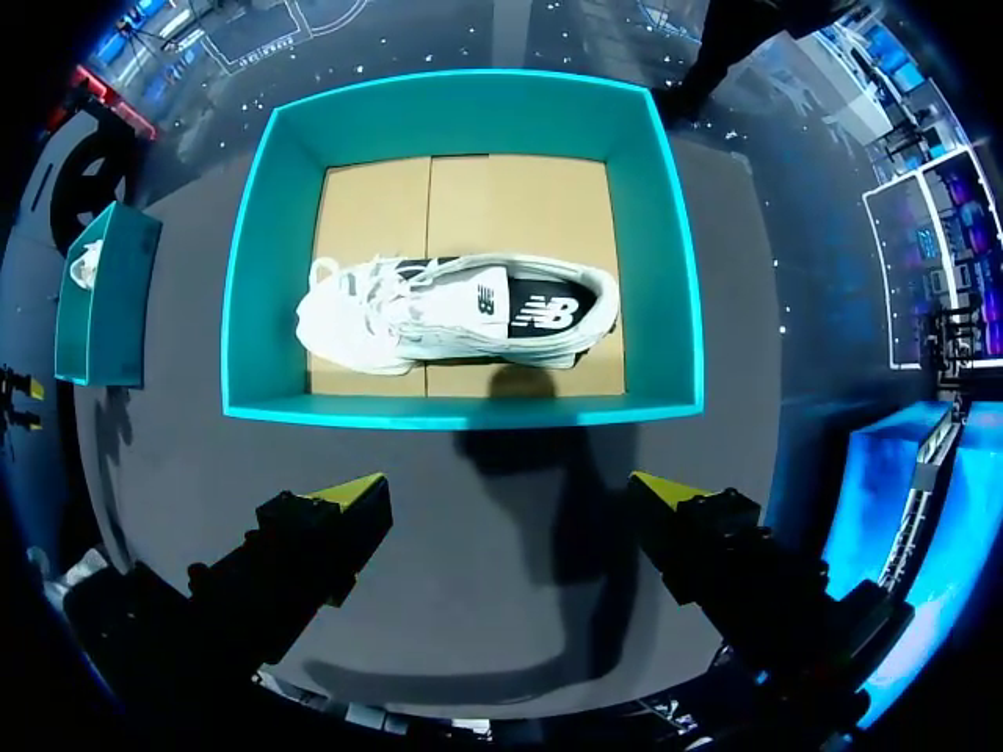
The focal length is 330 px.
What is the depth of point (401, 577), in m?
0.330
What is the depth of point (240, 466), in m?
0.321
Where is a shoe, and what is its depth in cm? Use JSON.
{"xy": [381, 317], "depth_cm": 24.3}
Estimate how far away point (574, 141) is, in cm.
31.2
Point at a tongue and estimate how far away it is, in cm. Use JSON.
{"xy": [467, 298], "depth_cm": 23.9}
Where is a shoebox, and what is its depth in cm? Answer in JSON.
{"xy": [450, 163], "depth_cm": 33.9}
